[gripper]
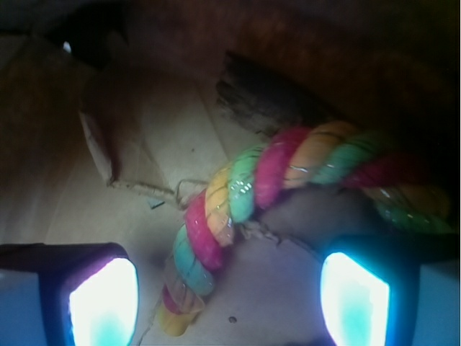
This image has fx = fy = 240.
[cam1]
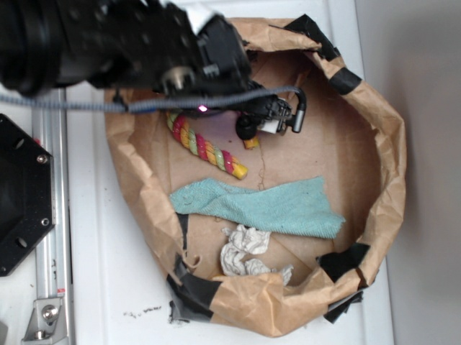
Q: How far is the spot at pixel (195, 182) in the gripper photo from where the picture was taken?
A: Estimated at 3.8 inches.
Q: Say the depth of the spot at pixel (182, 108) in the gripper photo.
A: Close to 4.0 inches.
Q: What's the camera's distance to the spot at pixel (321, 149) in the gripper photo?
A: Around 2.5 inches.
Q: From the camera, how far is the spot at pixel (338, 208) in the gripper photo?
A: Depth: 3.3 inches.
